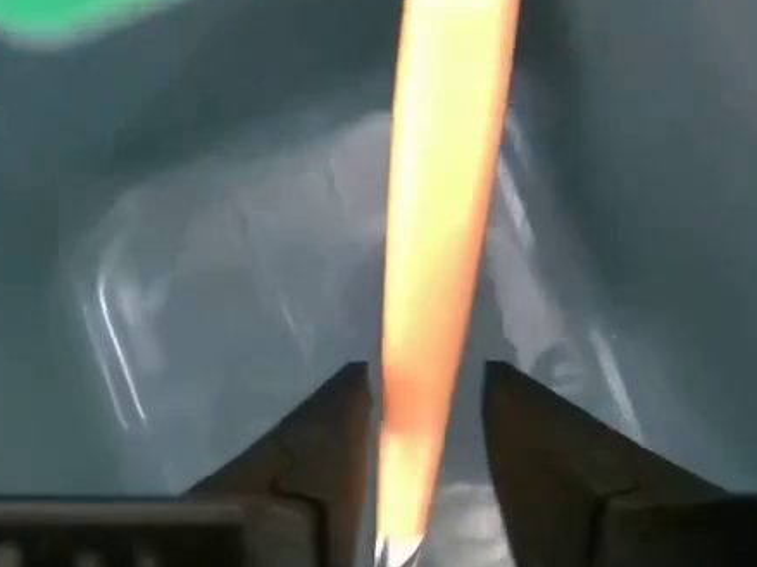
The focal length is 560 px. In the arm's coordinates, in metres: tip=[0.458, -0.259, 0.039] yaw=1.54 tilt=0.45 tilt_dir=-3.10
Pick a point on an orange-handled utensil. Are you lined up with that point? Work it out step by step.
Orange-handled utensil: at (440, 205)
Going straight down, the gripper lands at: (424, 387)
Offset right in the picture ~ 0.001 m
Offset up in the picture ~ 0.030 m
Picture right, in the arm's axes = (cos(yaw), sin(yaw)) = (cos(1.54), sin(1.54)) = (0.031, 1.000)
Picture up, in the arm's axes = (-sin(yaw), cos(yaw)) = (-1.000, 0.031)
Move = offset right * picture right + offset up * picture up = 0.001 * (0.031, 1.000) + 0.030 * (-1.000, 0.031) = (-0.030, 0.002) m
Goal = tip + move = (0.458, -0.259) + (-0.030, 0.002) = (0.428, -0.257) m
Distance to move = sqrt((-0.030)**2 + 0.002**2) = 0.030 m
Lined up (within 0.02 m)? 0.030 >= 0.02, so no
